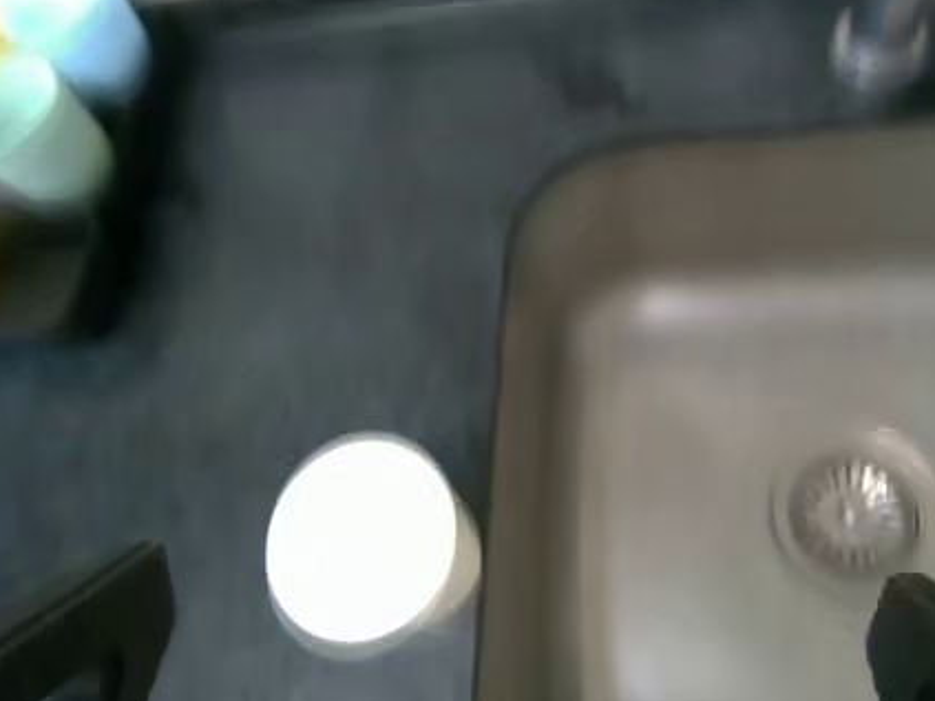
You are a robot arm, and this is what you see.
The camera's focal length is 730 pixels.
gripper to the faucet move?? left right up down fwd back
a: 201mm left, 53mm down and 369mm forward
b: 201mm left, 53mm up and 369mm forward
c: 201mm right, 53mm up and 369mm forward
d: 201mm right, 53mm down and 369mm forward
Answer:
c
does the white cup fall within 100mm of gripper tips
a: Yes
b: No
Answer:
b
